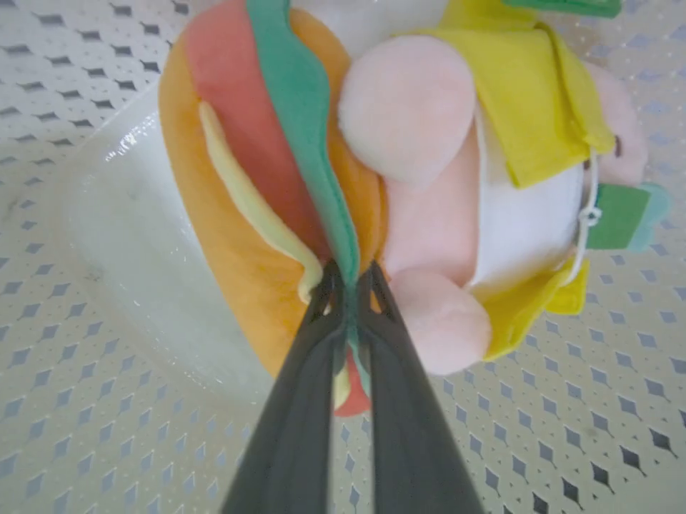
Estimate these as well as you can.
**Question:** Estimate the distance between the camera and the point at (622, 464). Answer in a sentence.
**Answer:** It's 5 inches away.

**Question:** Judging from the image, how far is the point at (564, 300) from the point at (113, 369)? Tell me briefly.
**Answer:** 8 inches

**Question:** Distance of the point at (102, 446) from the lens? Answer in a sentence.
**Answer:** I'd say 6 inches.

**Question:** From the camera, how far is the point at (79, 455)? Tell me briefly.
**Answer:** Maybe 6 inches.

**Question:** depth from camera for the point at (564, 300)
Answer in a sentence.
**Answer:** I'd estimate 5 inches.

